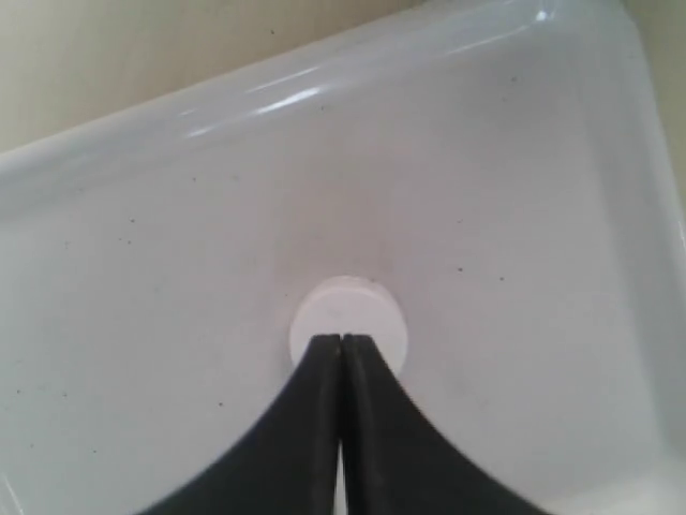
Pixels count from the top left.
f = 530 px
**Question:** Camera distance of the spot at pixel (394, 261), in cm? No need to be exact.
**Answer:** 17 cm

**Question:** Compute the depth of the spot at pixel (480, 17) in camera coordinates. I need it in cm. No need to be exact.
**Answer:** 15 cm

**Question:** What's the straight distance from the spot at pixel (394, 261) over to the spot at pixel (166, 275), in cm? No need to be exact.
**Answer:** 7 cm

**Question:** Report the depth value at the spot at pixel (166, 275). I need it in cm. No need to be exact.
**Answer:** 17 cm

